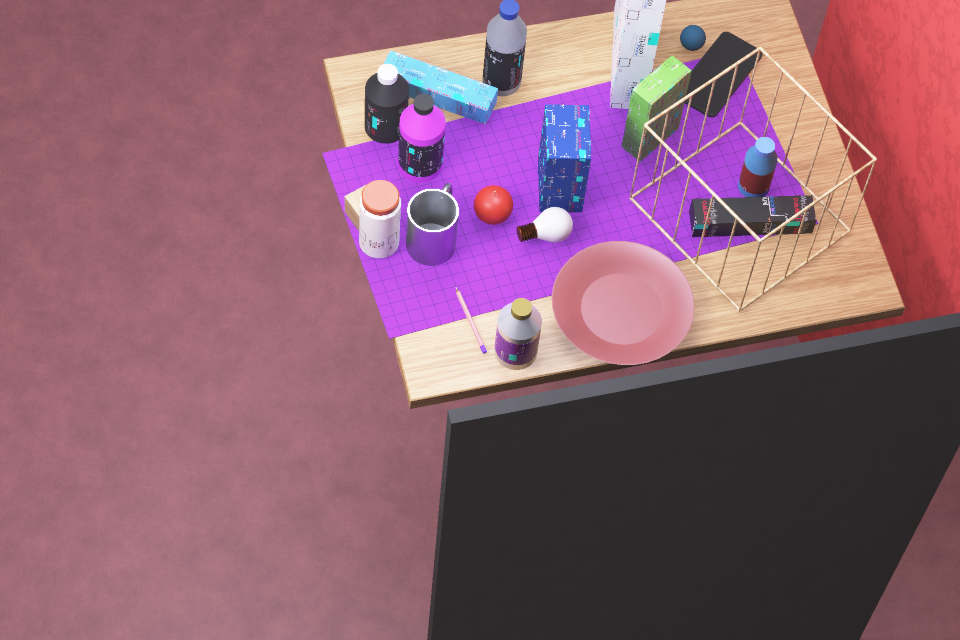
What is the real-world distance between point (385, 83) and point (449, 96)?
5.78 inches

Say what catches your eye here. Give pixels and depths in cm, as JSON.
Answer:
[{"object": "bottle", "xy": [421, 140], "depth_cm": 352.4}]

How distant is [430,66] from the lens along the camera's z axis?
3.69 m

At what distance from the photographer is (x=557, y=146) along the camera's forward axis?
3.49 meters

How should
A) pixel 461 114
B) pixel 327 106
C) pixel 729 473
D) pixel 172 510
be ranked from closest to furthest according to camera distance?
pixel 729 473 < pixel 461 114 < pixel 172 510 < pixel 327 106

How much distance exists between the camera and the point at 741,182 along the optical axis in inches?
142.86

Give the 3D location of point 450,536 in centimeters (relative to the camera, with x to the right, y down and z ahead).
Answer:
(-4.2, 30.6, 331.2)

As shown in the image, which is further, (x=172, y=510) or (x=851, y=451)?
(x=172, y=510)

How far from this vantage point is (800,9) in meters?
4.87

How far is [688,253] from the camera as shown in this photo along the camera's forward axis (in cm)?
358.7

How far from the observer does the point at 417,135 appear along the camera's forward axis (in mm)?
3521

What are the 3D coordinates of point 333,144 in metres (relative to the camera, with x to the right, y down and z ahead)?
(-0.290, -0.347, 4.641)

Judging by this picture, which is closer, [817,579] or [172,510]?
[817,579]

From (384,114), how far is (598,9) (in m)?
1.35

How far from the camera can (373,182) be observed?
3458mm

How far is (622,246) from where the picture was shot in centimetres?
356.2

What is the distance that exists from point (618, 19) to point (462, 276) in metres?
0.49

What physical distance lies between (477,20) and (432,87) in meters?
1.17
